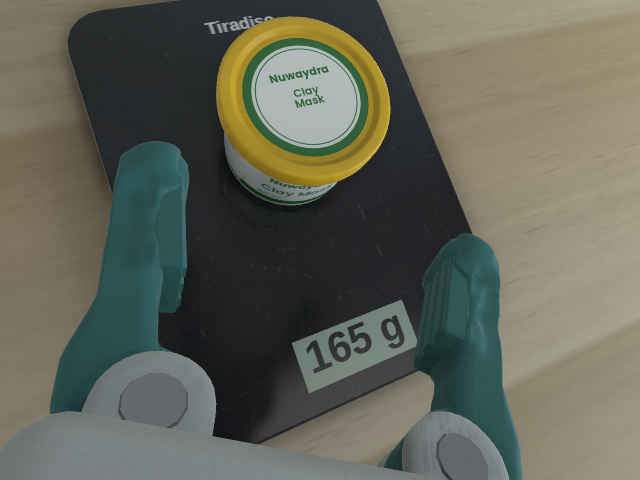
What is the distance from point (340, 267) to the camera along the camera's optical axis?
21.0 cm

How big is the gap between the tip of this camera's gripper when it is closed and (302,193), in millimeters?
69

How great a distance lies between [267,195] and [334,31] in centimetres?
7.6

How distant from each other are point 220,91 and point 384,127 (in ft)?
0.21

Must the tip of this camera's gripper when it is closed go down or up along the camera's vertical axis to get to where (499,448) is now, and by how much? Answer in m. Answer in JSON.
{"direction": "down", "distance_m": 0.044}

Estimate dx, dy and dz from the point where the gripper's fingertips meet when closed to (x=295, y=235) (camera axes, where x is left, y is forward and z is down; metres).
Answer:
(0.011, 0.085, 0.004)

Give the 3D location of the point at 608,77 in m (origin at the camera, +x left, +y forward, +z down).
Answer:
(-0.210, 0.308, -0.118)

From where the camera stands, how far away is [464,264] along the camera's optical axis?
11.2 centimetres

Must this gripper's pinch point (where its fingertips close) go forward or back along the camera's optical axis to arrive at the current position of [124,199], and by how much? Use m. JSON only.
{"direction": "back", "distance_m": 0.030}

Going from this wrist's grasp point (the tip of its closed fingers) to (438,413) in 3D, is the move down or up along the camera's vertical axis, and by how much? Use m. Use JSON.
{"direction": "down", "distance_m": 0.037}

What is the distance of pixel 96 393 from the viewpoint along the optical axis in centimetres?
6.0

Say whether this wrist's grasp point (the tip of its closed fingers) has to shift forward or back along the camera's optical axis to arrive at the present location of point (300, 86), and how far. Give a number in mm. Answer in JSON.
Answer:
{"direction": "forward", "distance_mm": 45}

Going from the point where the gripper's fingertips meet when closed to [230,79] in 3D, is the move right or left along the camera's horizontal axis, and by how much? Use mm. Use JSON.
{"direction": "left", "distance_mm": 33}

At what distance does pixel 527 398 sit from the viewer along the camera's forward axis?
0.789 feet

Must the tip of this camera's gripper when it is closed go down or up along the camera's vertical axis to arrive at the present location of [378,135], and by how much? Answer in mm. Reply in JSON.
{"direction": "up", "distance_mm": 36}

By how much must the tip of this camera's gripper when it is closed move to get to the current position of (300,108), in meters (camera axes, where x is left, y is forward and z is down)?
(0.007, 0.043, -0.046)

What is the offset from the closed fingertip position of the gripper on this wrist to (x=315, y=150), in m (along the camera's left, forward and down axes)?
(0.001, 0.041, -0.029)

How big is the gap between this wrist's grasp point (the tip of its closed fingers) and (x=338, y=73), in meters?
0.08

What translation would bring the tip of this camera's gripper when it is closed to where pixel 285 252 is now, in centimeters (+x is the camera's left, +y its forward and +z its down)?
(1.6, 8.2, 1.2)

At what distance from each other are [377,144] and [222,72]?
65 millimetres
